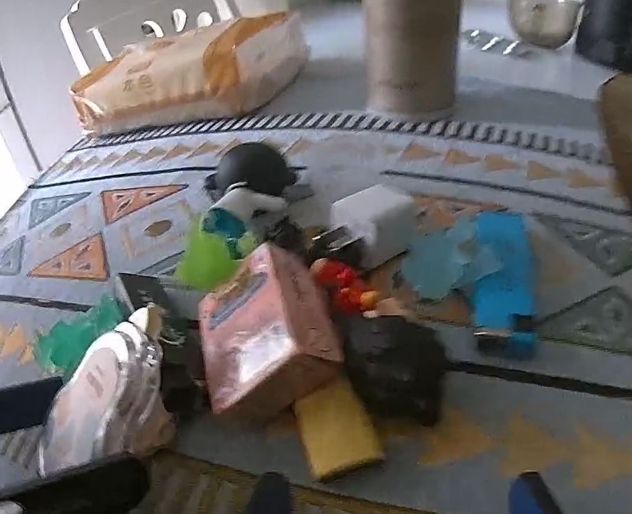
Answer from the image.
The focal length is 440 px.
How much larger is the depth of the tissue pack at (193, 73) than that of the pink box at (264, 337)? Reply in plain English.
Compared with the pink box at (264, 337), the tissue pack at (193, 73) is farther from the lens by 19.5 centimetres.
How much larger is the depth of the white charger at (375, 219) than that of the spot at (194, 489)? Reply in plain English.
Compared with the spot at (194, 489), the white charger at (375, 219) is farther from the lens by 5.0 centimetres.
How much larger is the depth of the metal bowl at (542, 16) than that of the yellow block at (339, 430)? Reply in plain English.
Compared with the yellow block at (339, 430), the metal bowl at (542, 16) is farther from the lens by 34.3 centimetres.
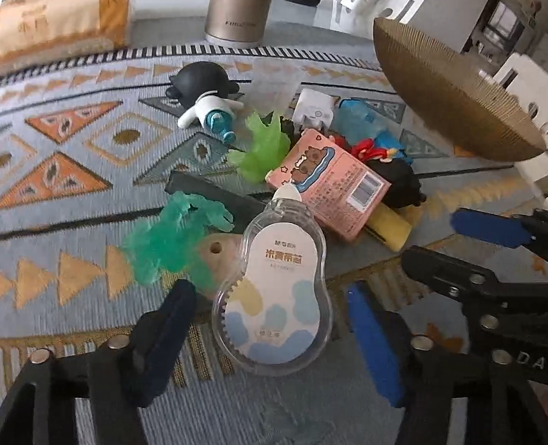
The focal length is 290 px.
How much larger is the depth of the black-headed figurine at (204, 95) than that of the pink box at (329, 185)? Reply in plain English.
Compared with the pink box at (329, 185), the black-headed figurine at (204, 95) is farther from the lens by 2.7 centimetres.
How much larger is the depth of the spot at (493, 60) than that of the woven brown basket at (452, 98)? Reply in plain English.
Compared with the woven brown basket at (452, 98), the spot at (493, 60) is farther from the lens by 263.3 centimetres.
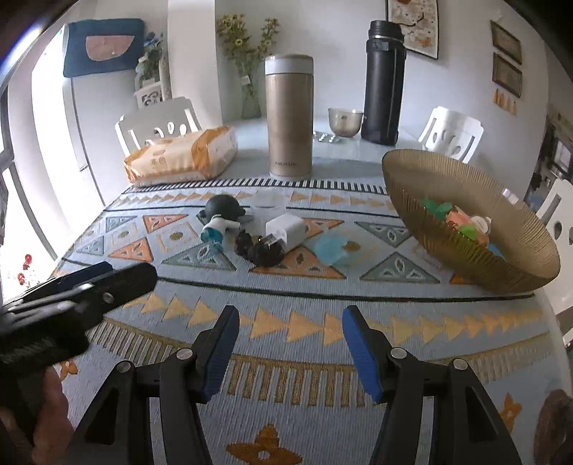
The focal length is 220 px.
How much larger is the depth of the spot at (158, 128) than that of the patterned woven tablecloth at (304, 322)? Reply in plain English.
Compared with the patterned woven tablecloth at (304, 322), the spot at (158, 128) is farther from the lens by 42.5 centimetres.
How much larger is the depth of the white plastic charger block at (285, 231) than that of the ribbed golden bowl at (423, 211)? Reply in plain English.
Compared with the ribbed golden bowl at (423, 211), the white plastic charger block at (285, 231) is farther from the lens by 4.9 centimetres.
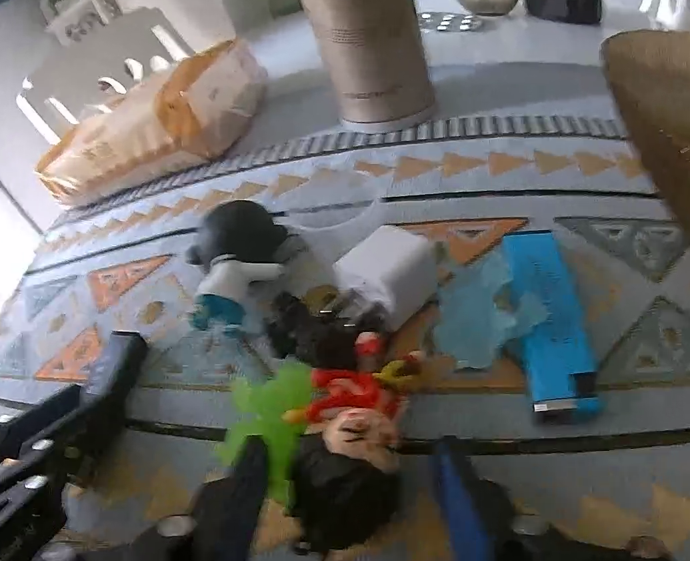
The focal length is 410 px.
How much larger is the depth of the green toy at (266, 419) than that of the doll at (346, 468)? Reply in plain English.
Compared with the doll at (346, 468), the green toy at (266, 419) is farther from the lens by 2.6 centimetres.
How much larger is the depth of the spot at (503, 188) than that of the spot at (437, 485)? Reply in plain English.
Compared with the spot at (437, 485), the spot at (503, 188) is farther from the lens by 8.9 centimetres.
